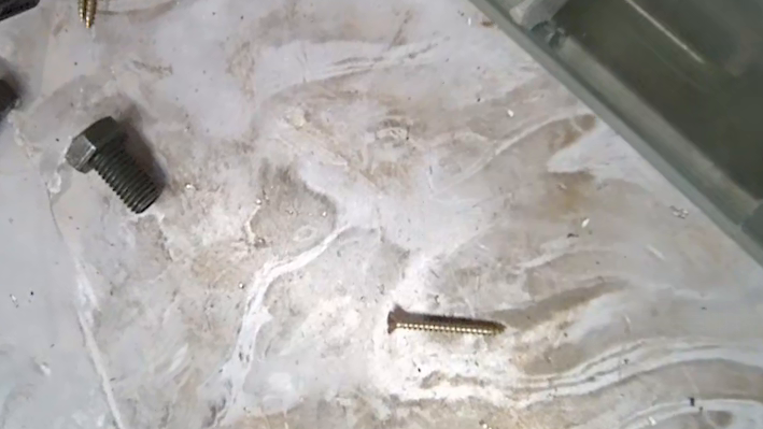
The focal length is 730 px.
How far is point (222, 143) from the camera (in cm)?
27.2
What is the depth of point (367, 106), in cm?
25.1
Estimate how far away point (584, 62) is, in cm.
22.2
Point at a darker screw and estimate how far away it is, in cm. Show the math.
Pixel: (98, 154)
Edges: (83, 131), (153, 201)
Size in pixels = sqrt((153 - 83)^2 + (201 - 131)^2) = 99 px
Physical size: about 3.5 cm
Depth = focal length * physical size / size in pixels = 730 * 3.5 / 99 = 25.8 cm
